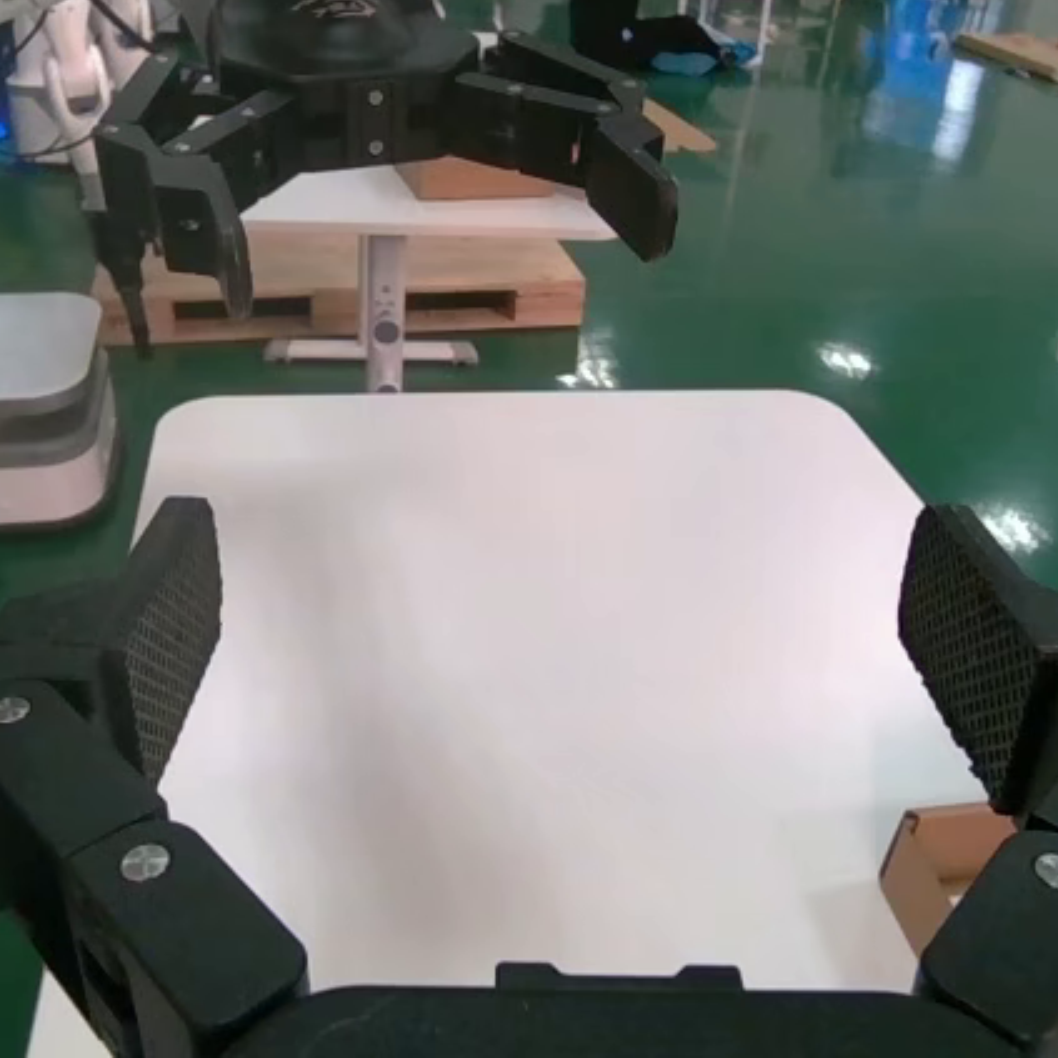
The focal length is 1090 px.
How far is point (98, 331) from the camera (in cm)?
213.2
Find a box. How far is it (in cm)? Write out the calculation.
Pixel: (949, 839)
Opposite edges: (893, 909), (972, 805)
Size in the image = √((972 − 893)² + (909 − 805)²) = 131 px
Real size ≈ 6.3 cm
Depth = focal length × real size / size in the image = 1090 × 6.3 / 131 = 52.4 cm
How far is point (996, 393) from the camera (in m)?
2.585
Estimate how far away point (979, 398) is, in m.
2.571
